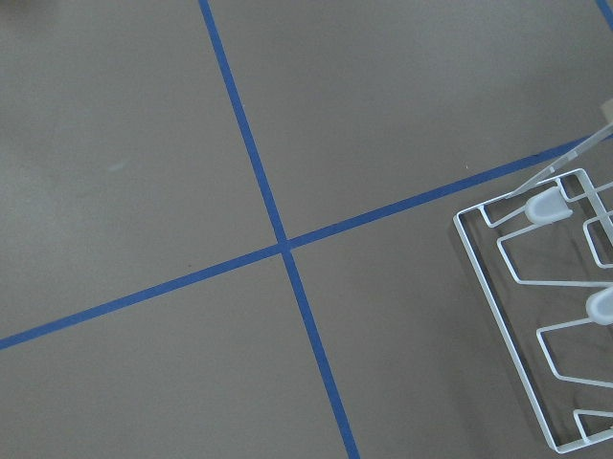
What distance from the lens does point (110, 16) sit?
1.684 ft

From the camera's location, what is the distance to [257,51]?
490 millimetres

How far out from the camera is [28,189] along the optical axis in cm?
48.2

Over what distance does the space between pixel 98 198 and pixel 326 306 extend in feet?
0.88

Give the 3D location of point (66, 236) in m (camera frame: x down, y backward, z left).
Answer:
(0.006, -0.468, 0.253)

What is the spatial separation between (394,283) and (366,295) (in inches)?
1.15

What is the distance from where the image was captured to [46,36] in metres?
0.52

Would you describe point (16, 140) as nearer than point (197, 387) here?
No

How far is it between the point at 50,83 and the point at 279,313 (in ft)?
1.21

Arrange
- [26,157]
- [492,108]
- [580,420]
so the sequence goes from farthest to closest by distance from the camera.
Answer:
[26,157] → [492,108] → [580,420]

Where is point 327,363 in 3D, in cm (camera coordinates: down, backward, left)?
(12.6, -42.3, -2.0)

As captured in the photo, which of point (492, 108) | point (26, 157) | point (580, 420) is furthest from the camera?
point (26, 157)

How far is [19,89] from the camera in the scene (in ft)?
1.66

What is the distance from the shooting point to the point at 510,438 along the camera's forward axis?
0.40m

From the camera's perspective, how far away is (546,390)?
1.319ft

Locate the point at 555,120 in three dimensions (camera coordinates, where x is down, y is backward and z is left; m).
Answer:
(-0.112, -0.449, -0.251)

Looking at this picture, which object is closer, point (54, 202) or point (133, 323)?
point (133, 323)

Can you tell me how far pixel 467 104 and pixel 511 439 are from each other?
1.065 feet

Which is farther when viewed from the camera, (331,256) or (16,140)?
(16,140)

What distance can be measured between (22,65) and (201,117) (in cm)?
22.7

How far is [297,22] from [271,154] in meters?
0.15

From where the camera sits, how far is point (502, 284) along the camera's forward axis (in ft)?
1.38

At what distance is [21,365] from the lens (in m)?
0.45
